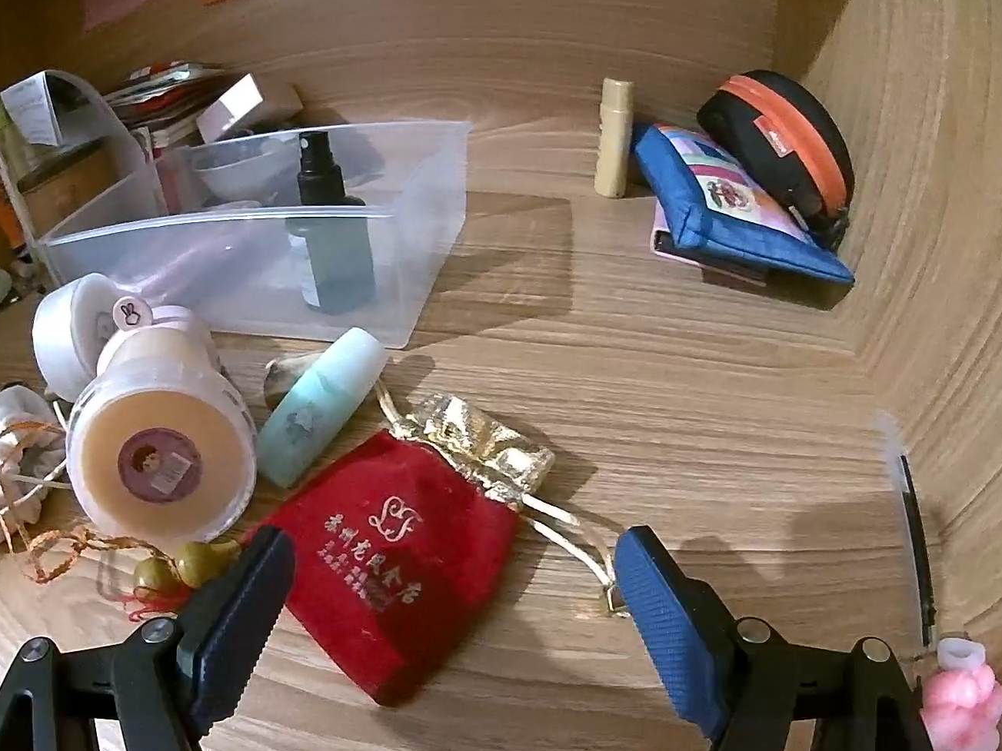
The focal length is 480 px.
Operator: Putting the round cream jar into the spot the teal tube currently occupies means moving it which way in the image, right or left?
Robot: Right
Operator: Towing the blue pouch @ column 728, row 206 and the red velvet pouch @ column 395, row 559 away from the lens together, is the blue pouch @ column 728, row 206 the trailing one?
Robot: No
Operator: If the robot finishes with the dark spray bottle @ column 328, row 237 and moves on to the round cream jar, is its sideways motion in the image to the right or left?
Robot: Left
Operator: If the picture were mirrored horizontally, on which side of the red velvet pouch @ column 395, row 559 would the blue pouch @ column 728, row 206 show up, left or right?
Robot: Left
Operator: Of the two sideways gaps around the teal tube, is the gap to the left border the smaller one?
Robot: Yes
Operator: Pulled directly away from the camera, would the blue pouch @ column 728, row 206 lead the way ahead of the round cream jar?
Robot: Yes
